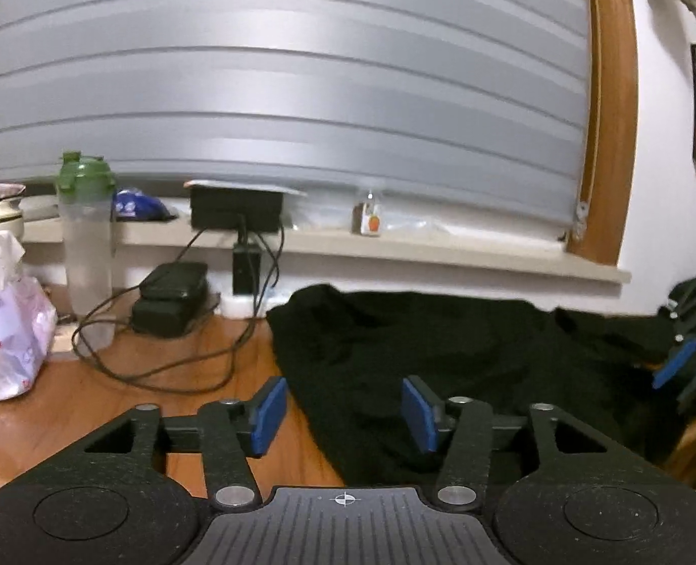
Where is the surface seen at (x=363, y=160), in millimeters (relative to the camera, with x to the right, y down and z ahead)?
(27, -206, 618)

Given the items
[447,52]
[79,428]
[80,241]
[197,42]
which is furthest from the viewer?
[447,52]

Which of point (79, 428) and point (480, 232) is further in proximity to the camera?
point (480, 232)

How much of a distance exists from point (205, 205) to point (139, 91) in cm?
26.9

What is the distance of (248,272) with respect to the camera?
494 millimetres

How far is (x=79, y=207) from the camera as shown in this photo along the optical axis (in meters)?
0.378

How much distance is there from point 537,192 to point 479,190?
14.3 centimetres

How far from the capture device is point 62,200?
36.4 cm

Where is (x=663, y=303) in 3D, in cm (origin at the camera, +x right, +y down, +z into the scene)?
(88.9, 5.2, 79.0)

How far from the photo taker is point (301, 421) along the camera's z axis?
0.309 metres

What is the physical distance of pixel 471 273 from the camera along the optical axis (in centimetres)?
64.4

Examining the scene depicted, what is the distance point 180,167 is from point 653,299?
1.154m

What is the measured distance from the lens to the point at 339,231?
22.50 inches

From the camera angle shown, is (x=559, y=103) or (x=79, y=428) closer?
(x=79, y=428)

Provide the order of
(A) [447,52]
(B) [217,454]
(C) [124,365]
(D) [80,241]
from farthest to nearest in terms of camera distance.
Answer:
(A) [447,52], (D) [80,241], (C) [124,365], (B) [217,454]

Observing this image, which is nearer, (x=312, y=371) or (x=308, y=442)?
(x=308, y=442)

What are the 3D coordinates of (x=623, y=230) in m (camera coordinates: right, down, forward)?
(0.615, -0.121, 0.677)

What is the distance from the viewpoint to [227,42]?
51.3 centimetres

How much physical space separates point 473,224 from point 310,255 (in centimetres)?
33.5

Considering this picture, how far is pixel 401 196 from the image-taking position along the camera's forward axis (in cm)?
65.2

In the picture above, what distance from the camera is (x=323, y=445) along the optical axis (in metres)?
0.278

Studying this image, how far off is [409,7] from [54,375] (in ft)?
2.482

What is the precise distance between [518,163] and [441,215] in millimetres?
198
